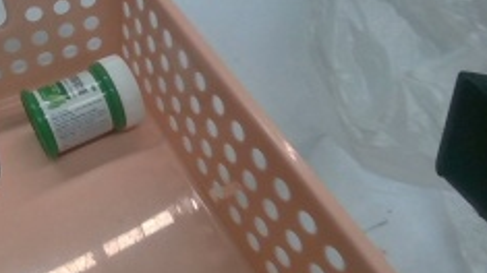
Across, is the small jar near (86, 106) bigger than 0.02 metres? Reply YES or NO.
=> YES
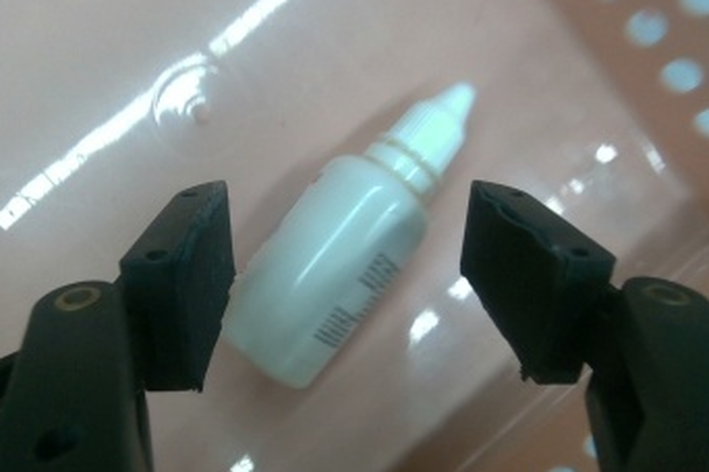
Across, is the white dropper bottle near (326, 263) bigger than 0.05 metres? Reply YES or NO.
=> NO
